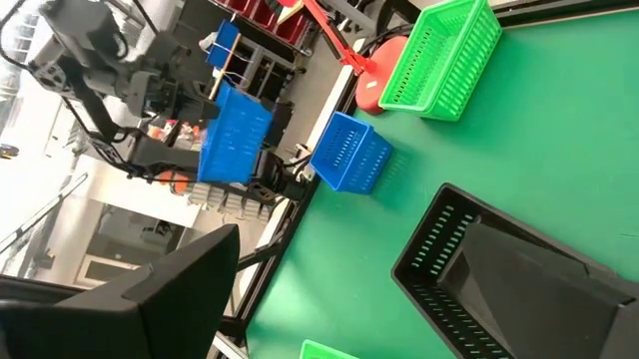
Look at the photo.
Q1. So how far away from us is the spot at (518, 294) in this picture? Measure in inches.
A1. ~3.2 inches

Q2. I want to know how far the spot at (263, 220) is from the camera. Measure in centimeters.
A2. ~296.7 centimeters

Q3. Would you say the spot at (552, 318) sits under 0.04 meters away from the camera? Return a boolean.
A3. false

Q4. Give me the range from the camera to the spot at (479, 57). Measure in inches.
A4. ~15.3 inches

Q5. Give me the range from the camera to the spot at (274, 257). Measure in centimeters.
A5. ~73.0 centimeters

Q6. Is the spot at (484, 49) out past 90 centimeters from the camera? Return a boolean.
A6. false

